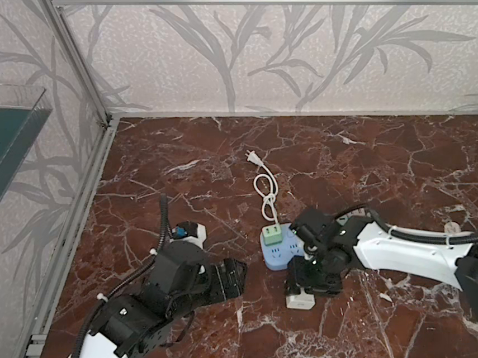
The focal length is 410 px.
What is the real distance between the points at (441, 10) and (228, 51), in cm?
55.8
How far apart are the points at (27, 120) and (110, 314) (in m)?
0.387
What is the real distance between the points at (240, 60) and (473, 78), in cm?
67.7
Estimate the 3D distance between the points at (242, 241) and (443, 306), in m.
0.466
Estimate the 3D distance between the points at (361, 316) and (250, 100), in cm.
68.5
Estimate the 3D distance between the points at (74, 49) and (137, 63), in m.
0.158
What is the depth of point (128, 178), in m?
1.101
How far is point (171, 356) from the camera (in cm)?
81.4
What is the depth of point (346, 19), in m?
1.045
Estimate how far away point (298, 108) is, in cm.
126.9
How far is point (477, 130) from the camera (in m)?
1.216
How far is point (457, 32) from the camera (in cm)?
107.6
